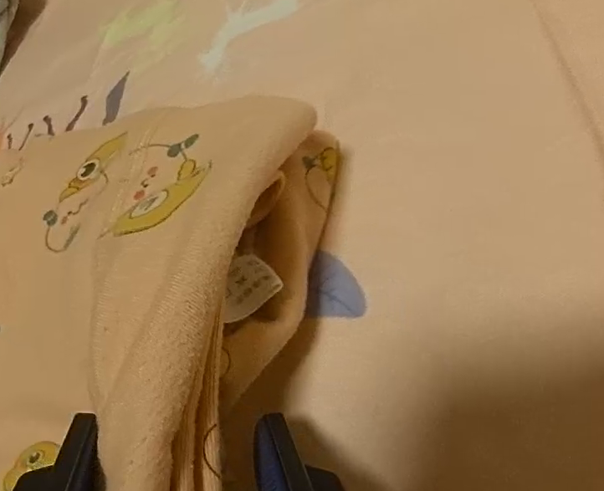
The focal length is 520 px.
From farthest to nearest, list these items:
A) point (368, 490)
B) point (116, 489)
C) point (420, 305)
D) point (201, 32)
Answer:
point (201, 32)
point (420, 305)
point (368, 490)
point (116, 489)

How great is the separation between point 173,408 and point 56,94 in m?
0.28

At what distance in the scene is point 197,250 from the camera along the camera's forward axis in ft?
0.38

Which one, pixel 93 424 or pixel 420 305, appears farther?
pixel 420 305

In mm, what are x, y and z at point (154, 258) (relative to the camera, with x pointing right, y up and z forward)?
(-35, -3, 121)

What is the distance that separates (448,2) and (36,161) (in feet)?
0.61

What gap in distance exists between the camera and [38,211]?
0.18 meters

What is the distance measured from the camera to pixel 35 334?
149 millimetres

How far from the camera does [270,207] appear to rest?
139mm

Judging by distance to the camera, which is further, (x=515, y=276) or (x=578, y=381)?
(x=515, y=276)

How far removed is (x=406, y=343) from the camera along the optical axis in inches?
4.97

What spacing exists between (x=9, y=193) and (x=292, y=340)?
14.2cm

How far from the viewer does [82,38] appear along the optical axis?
34.0 cm

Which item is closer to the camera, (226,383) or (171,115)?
(226,383)

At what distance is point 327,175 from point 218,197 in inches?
1.82

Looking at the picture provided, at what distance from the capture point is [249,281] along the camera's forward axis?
12.7 cm

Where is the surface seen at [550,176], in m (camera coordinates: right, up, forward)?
(0.071, 0.020, 0.134)

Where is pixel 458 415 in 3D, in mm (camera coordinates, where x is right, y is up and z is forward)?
(37, -37, 111)

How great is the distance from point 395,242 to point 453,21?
0.331 feet

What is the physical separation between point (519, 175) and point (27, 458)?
16.4 cm

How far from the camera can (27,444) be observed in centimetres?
12.8

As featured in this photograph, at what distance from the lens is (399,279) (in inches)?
5.38

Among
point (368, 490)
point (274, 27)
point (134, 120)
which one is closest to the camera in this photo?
point (368, 490)
